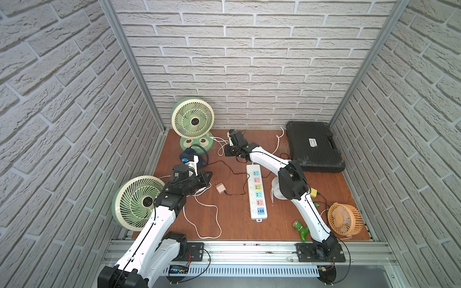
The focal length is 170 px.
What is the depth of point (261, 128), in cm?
125.4
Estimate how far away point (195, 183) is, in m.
0.68
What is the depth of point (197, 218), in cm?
85.3
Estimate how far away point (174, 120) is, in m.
0.90
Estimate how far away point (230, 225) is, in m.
0.83
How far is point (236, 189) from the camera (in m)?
0.95
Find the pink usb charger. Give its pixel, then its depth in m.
(220, 187), 0.927 m
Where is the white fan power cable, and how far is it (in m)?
(219, 150), 1.107 m
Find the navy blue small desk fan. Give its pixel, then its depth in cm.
(188, 153), 93.6 cm
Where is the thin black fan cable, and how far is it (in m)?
(215, 162), 1.014 m
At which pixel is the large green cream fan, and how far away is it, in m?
(133, 201), 0.722 m
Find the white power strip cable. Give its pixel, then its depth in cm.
(280, 137), 118.2 cm
